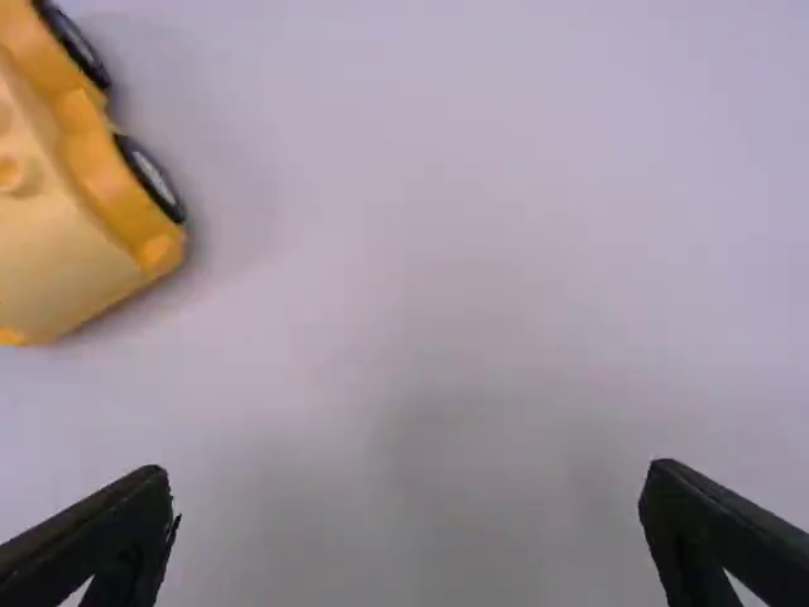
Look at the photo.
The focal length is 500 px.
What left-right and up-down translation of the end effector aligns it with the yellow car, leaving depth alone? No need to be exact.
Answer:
Needs 7 cm left and 4 cm up to point at the yellow car.
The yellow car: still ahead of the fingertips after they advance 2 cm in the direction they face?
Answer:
Yes.
